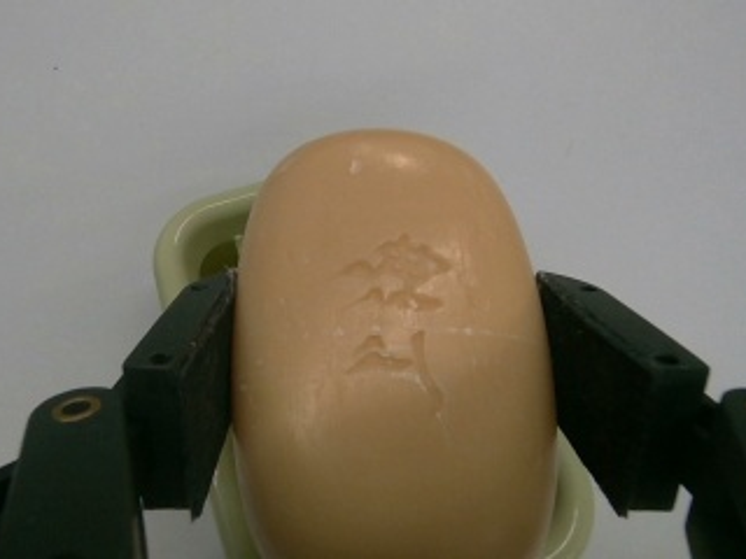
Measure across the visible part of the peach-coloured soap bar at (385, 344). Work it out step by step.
Physical size ≈ 5.1 cm
Edges: (236, 344), (546, 344)
Size in the image = 546 - 236 = 310 px
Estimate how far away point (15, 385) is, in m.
0.15
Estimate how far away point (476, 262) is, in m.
0.08
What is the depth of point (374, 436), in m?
0.07
